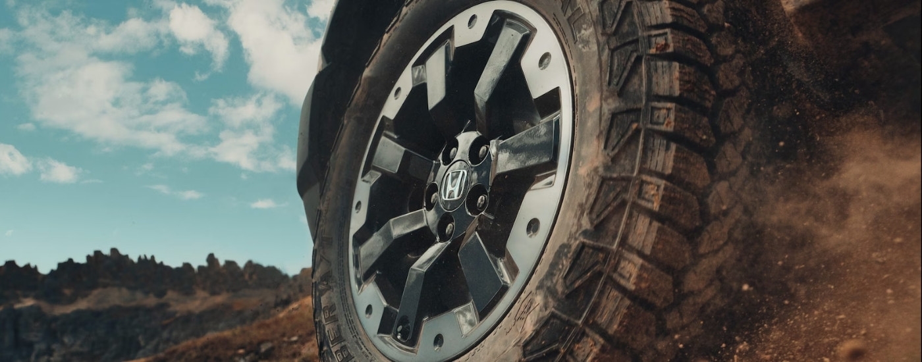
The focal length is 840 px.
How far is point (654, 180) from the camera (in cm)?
68.6
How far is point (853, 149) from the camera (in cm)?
70.1
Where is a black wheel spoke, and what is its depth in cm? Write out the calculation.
Pixel: (497, 71)
Edge pixels: (477, 129), (515, 21)
Span in the image = sqrt((515 - 477)**2 + (129 - 21)**2) = 114 px
Actual span ~ 13.0 cm
Distance from the camera = focal length * actual span / span in the image = 840 * 13.0 / 114 = 95.8 cm
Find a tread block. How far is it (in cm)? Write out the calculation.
Pixel: (656, 240)
Edge pixels: (626, 222), (689, 260)
Span in the image = sqrt((689 - 626)**2 + (260 - 222)**2) = 74 px
Actual span ~ 5.9 cm
Distance from the camera = focal length * actual span / span in the image = 840 * 5.9 / 74 = 67.0 cm
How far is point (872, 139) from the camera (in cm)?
68.9
